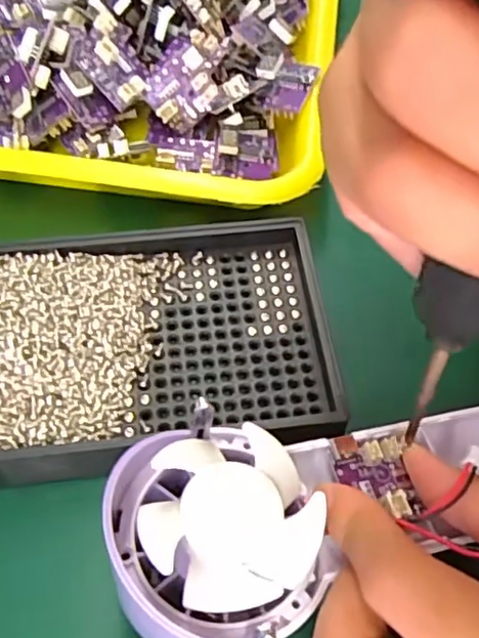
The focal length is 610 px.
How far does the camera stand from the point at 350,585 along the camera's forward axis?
0.15 m

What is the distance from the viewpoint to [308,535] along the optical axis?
0.15m

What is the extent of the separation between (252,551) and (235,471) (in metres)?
0.02

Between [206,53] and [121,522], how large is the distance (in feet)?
0.71

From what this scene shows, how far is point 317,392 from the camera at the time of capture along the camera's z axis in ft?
0.71

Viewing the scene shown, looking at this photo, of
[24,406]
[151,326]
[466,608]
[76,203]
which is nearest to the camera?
[466,608]

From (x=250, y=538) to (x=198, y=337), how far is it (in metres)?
0.09

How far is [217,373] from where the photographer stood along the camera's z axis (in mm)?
221

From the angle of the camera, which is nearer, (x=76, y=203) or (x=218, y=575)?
(x=218, y=575)

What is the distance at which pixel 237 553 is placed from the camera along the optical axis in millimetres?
149

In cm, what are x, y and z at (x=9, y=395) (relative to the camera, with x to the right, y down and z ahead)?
(-7.7, 2.6, 20.4)

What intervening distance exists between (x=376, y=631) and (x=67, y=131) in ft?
0.80

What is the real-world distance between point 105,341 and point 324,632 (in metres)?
0.13

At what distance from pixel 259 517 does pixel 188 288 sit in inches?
4.33

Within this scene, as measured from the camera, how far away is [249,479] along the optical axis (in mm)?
161

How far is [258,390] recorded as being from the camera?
217mm

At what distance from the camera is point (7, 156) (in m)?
0.26

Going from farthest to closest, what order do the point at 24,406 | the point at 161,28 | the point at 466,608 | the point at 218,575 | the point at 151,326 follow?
the point at 161,28
the point at 151,326
the point at 24,406
the point at 218,575
the point at 466,608

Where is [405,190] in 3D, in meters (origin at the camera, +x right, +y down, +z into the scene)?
(0.029, -0.022, 0.108)

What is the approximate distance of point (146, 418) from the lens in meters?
0.21

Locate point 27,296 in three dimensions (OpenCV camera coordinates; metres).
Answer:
(-0.078, -0.008, 0.226)

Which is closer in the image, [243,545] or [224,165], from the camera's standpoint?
[243,545]

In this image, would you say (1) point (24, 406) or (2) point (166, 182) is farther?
(2) point (166, 182)
